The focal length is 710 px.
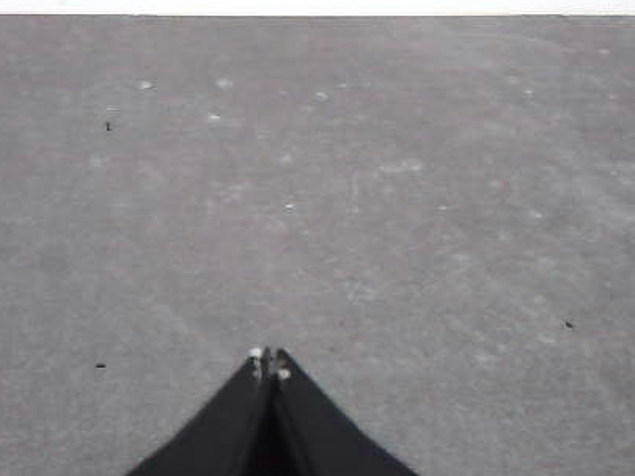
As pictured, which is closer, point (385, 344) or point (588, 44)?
point (385, 344)

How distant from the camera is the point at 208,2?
0.750 meters

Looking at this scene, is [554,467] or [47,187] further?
[47,187]

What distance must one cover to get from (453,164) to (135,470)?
0.439m

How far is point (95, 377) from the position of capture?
11.67 inches

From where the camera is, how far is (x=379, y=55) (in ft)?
2.265

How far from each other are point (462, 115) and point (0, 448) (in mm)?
431

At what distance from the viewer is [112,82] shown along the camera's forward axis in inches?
22.54

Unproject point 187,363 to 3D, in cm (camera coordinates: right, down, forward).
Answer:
(-5.6, 5.5, 30.8)

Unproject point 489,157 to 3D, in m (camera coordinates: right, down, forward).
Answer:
(0.121, -0.057, 0.515)

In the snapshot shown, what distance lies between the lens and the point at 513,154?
524 mm

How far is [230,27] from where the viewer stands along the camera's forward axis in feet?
2.390

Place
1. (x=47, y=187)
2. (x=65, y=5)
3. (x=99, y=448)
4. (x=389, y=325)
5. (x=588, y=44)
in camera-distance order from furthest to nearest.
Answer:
(x=588, y=44), (x=65, y=5), (x=47, y=187), (x=389, y=325), (x=99, y=448)

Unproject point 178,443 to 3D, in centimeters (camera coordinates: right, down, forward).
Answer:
(-1.8, 2.7, 9.4)

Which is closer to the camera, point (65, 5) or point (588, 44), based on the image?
point (65, 5)

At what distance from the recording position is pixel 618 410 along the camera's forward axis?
312 millimetres

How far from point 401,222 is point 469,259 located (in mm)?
49

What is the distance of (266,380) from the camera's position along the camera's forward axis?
115mm

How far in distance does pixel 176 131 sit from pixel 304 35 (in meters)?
0.267

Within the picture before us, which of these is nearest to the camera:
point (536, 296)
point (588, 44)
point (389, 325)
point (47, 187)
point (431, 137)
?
point (389, 325)

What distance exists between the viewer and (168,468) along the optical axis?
0.087 m

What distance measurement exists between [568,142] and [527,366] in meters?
0.274

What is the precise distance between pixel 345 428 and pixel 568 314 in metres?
0.292
